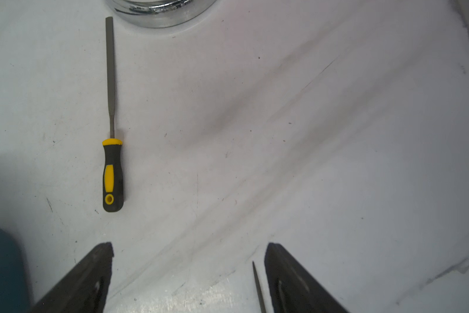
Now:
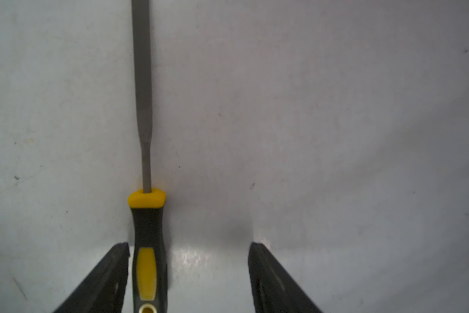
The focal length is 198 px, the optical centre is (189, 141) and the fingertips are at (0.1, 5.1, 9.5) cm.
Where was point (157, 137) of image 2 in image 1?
[118, 113]
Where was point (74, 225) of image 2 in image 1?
[79, 165]
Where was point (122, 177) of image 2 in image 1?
[102, 136]
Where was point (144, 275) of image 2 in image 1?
[107, 179]
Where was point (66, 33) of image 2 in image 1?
[80, 72]
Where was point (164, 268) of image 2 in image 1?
[120, 179]
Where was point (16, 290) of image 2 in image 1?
[47, 206]
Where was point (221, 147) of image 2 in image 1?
[148, 116]
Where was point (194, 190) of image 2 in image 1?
[137, 139]
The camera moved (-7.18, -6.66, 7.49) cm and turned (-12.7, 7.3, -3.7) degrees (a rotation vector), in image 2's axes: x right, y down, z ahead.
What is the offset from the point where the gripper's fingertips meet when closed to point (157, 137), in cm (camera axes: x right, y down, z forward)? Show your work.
In image 1: (118, 113)
Lens distortion: small
With the camera's turn undone = (118, 113) rotated by (12.7, -7.3, 3.7) degrees = (86, 57)
Parallax in y = 57 − 137 = -80 px
Pixels from centre = 57 − 141 = -84 px
Depth = (focal length × move down − pixels from centre × move ahead) / parallax = (198 × (-6.66) − (-84) × 7.49) / (-80) = (-1318.68 − (-629.16)) / (-80) = -689.52 / (-80) = 8.6 cm
Right of the camera = (x − centre x) × depth / focal length = (157 − 189) × 8.6 / 198 = -1.4 cm
Down from the camera = (y − centre y) × depth / focal length = (137 − 141) × 8.6 / 198 = -0.2 cm
From the fingertips = (right, down, depth) − fingertips = (-1.4, -0.2, 8.6) − (0.1, 5.1, 9.5) = (-1.5, -5.3, -0.9) cm
Would the fingertips close on that exact spot? no
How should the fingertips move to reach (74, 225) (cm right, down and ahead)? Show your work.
In image 1: (79, 165)
Lens distortion: small
With the camera's turn undone = (79, 165) rotated by (12.7, -7.3, 3.7) degrees = (43, 112)
Parallax in y = 112 − 225 = -113 px
Pixels from centre = 112 − 141 = -29 px
Depth = (focal length × move down − pixels from centre × move ahead) / parallax = (198 × (-6.66) − (-29) × 7.49) / (-113) = (-1318.68 − (-217.21)) / (-113) = -1101.47 / (-113) = 9.7 cm
Right of the camera ≈ -5.7 cm
Down from the camera ≈ 3.9 cm
From the fingertips = (right, down, depth) − fingertips = (-5.7, 3.9, 9.7) − (0.1, 5.1, 9.5) = (-5.8, -1.2, 0.2) cm
Would the fingertips close on that exact spot? no
